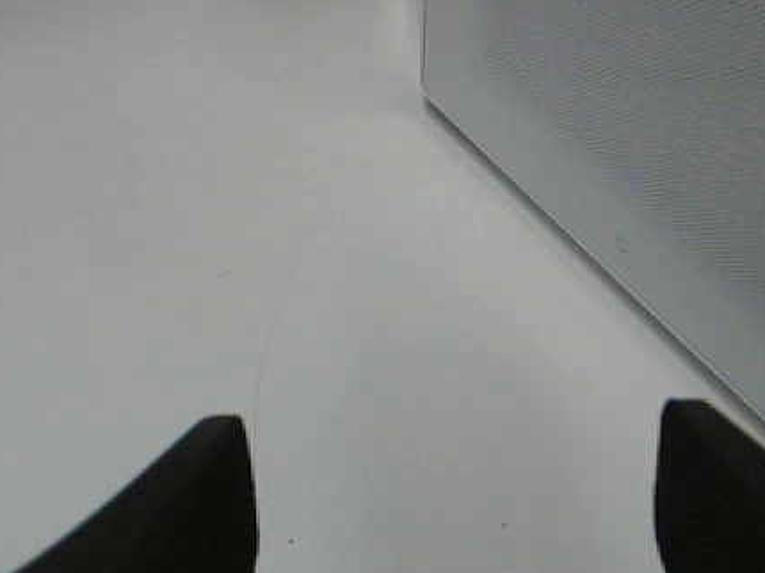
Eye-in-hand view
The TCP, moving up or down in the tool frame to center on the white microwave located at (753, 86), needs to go 2.5 centimetres up.
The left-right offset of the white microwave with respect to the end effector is 10.4 centimetres to the right.
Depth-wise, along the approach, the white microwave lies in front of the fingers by 19.9 centimetres.
